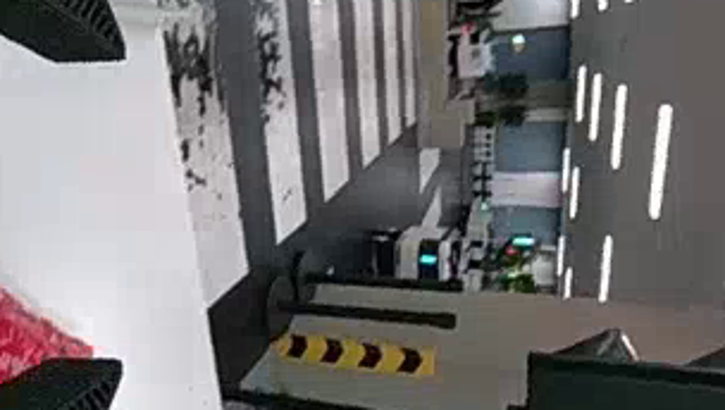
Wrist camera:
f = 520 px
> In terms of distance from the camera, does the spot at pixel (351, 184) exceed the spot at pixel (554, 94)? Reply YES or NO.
NO
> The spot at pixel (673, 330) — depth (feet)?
8.5 feet
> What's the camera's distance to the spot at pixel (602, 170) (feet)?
29.5 feet
